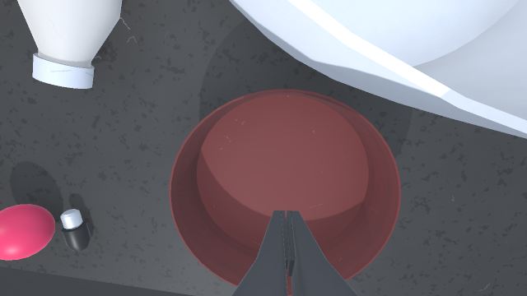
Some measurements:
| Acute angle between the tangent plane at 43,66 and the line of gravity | 86° |
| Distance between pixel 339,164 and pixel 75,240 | 22.5 cm |
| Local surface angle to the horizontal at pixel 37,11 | 22° |
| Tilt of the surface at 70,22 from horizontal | 45° |
